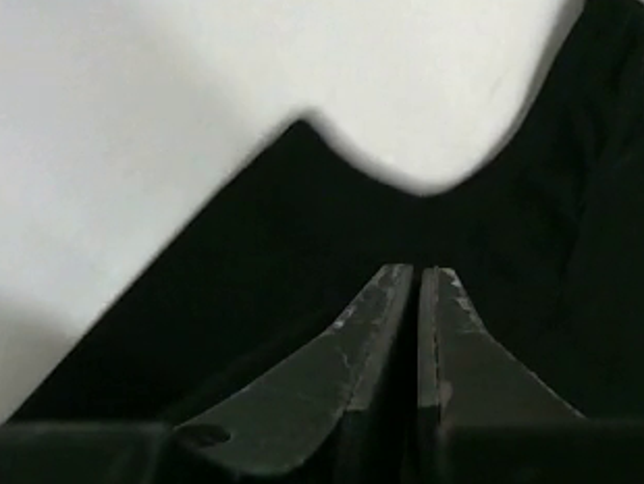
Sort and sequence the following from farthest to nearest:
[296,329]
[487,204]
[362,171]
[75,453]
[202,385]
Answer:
[487,204], [362,171], [296,329], [202,385], [75,453]

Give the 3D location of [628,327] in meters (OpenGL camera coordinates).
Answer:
(0.169, -0.048, -0.433)

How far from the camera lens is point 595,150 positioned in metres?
0.428

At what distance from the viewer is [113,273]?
1.002ft

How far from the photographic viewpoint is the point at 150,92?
0.316m

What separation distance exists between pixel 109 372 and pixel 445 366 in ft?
0.746

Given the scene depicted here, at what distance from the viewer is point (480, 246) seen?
38.6 centimetres

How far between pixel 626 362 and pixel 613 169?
107 millimetres

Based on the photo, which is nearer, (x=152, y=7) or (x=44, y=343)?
(x=44, y=343)

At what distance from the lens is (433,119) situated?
380 millimetres

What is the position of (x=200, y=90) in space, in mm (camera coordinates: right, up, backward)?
(-47, 60, -326)

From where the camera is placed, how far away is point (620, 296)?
1.413 ft

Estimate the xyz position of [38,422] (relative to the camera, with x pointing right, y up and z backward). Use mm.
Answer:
(-93, -60, -289)

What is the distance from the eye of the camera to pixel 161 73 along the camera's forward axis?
31.9cm

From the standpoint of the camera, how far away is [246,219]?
0.331m

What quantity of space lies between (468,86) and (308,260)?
0.408ft

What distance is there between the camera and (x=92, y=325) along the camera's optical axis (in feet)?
0.986

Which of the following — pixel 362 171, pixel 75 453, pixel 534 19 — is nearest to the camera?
pixel 75 453

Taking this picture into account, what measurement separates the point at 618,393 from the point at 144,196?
0.270 metres

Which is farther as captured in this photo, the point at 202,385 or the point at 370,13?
the point at 370,13

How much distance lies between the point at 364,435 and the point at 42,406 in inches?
9.07

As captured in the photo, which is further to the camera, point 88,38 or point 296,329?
point 296,329

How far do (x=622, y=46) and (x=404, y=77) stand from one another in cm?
15.2
